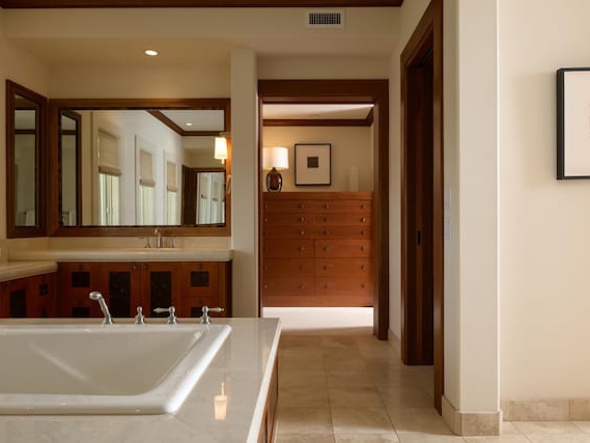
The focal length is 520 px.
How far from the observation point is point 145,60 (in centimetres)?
426

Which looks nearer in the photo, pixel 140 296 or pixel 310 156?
pixel 140 296

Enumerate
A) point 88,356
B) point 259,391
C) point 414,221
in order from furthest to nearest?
point 414,221, point 88,356, point 259,391

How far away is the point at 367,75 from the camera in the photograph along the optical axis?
14.2ft

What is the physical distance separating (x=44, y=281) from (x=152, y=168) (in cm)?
126

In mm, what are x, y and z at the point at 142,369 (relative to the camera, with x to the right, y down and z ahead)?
(-536, 521, 1849)

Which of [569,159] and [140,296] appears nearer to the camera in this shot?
[569,159]

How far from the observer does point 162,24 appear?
3.75 meters

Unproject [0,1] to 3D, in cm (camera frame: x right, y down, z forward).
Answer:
(-207, -155, 371)

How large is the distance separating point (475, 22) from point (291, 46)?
1.87m

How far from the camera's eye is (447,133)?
259 centimetres

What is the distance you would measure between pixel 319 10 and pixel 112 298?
2.56 meters

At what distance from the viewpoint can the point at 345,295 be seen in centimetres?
608

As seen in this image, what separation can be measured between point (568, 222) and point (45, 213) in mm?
3810

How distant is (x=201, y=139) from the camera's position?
4.40 meters

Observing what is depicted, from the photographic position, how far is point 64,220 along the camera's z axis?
435 cm

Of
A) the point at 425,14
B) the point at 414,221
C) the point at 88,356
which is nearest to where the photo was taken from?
the point at 88,356

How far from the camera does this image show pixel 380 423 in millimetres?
2556

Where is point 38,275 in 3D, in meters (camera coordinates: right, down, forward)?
(-1.73, 0.36, 3.57)

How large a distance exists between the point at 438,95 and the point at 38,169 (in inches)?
125

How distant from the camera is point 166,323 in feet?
6.54

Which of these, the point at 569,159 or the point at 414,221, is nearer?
the point at 569,159

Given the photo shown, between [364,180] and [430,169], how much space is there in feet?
10.5
